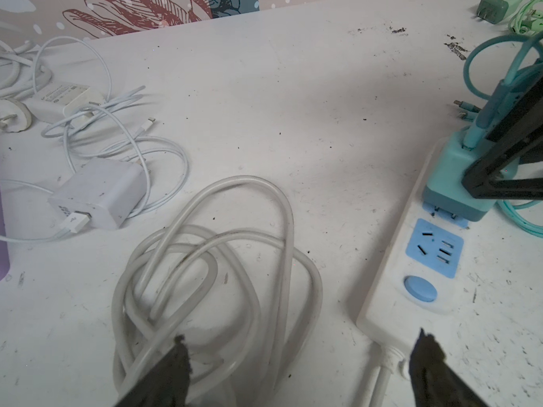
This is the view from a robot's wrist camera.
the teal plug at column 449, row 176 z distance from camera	16.4 cm
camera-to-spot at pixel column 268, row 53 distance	38.6 cm
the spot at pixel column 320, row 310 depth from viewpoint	19.2 cm
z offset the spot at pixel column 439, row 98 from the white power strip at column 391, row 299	14.7 cm
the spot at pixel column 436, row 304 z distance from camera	15.9 cm
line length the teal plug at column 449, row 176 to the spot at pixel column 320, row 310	12.3 cm
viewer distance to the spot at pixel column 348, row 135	28.7 cm
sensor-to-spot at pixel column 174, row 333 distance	19.3 cm
